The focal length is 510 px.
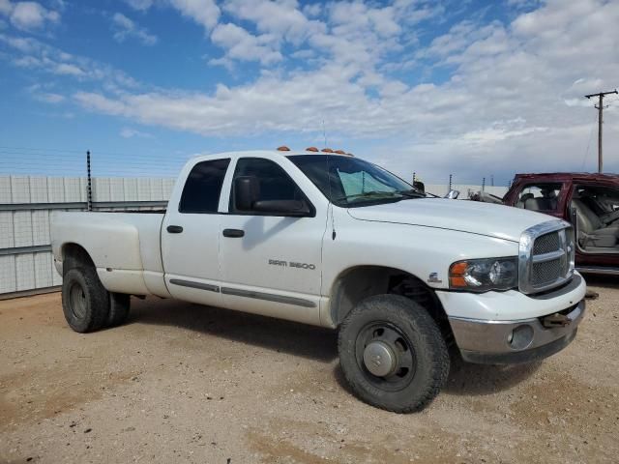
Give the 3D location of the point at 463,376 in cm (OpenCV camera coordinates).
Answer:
(130, 121, 431)

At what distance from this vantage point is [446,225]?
11.3 ft

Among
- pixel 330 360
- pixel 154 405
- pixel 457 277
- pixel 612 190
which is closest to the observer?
pixel 457 277

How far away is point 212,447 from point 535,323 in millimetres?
2187

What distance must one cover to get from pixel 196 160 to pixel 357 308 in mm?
2430

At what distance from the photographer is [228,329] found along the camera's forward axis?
233 inches

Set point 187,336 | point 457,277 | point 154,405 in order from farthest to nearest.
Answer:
point 187,336
point 154,405
point 457,277

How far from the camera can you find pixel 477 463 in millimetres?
2965

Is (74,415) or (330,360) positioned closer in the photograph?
(74,415)

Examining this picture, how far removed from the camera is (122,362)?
15.9 feet

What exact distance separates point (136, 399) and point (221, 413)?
756 millimetres

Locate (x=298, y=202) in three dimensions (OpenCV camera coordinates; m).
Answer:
(-0.09, -0.23, 4.08)

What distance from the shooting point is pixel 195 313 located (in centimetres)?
674

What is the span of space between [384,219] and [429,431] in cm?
146

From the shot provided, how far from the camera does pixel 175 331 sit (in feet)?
19.5

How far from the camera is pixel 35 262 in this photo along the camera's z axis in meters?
8.81

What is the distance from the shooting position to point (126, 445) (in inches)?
128

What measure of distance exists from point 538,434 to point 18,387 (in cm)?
408

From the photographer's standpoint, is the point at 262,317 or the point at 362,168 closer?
the point at 362,168

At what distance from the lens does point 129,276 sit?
547 cm

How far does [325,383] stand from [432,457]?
130 centimetres

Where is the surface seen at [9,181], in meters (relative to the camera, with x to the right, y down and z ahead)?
(-4.94, -0.84, 8.44)

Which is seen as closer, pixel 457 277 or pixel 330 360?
pixel 457 277
